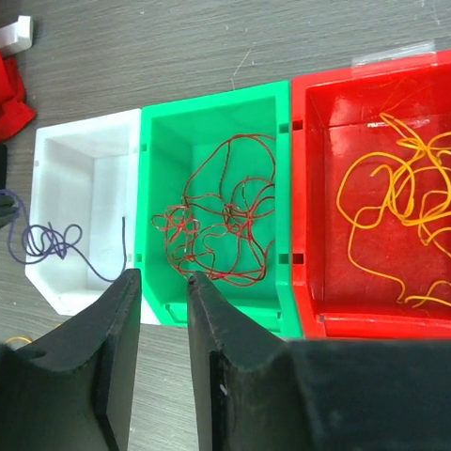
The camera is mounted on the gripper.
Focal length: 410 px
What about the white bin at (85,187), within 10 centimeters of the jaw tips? Nope.
